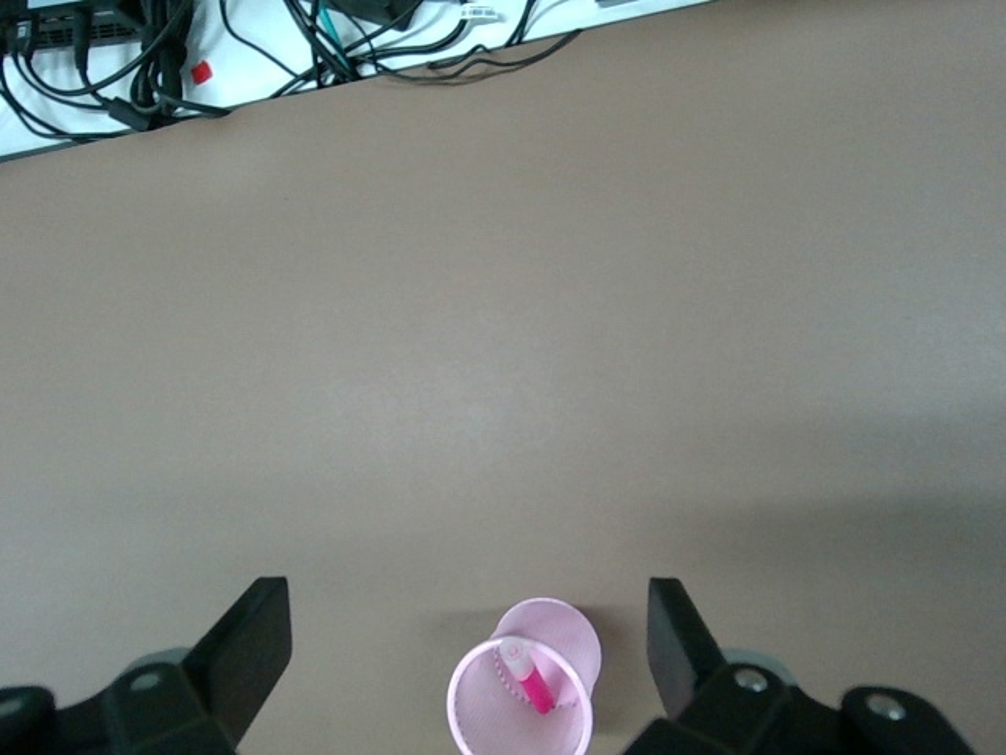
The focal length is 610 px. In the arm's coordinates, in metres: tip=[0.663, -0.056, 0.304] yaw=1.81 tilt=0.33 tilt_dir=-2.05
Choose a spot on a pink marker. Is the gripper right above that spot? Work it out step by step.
Pink marker: pixel (538, 688)
Where the gripper would land: (599, 516)
Error right in the picture ≈ -0.041 m
Error up in the picture ≈ -0.114 m
Picture right, in the arm's axes = (cos(yaw), sin(yaw)) = (cos(1.81), sin(1.81)) = (-0.237, 0.972)
Picture up, in the arm's axes = (-sin(yaw), cos(yaw)) = (-0.972, -0.237)
Move = error right · picture right + error up · picture up = -0.041 · (-0.237, 0.972) + (-0.114) · (-0.972, -0.237) = (0.121, -0.013) m
New position = tip + move = (0.663, -0.056) + (0.121, -0.013) = (0.784, -0.069) m
Length of the move = √(0.121² + (-0.013)²) = 0.122 m
Lined up (within 0.02 m)? 0.122 ≥ 0.02, so no
